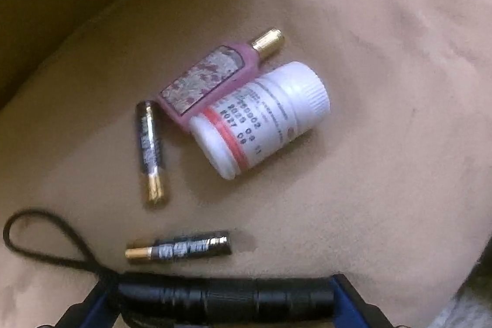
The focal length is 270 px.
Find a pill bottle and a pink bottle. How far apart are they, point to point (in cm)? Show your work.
Pill bottle: at (257, 119), depth: about 8.3 cm
Pink bottle: at (230, 65), depth: about 9.3 cm
Gap in the image plane: about 2.6 cm
Depth gap = 9.3 - 8.3 = 1.0 cm
Straight-line distance = sqrt(gap in the image plane^2 + depth gap^2) = sqrt(2.6^2 + 1.0^2) = 2.8 cm
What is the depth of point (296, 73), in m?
0.09
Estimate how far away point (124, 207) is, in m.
0.10
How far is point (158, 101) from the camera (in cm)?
9.5
